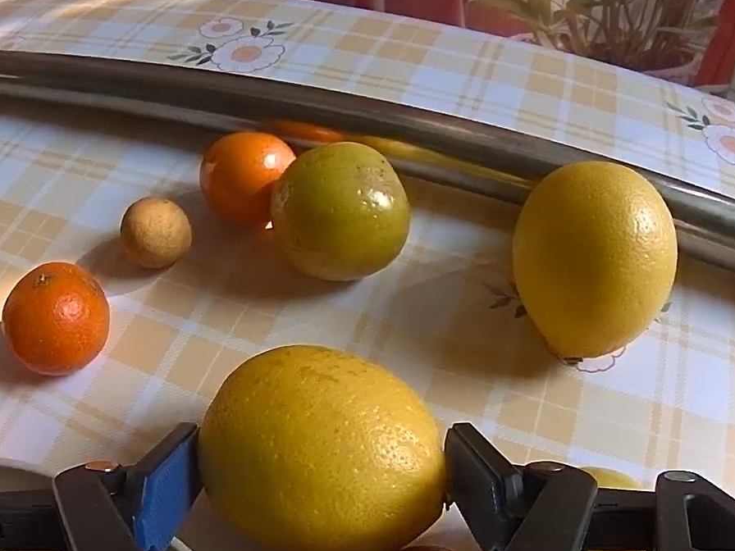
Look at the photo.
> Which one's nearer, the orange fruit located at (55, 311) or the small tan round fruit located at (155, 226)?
The orange fruit.
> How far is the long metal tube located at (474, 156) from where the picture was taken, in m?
Approx. 0.221 metres.
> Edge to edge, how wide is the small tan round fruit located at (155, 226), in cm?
Approx. 2.5 centimetres.
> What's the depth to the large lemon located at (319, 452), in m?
Approx. 0.113 metres.
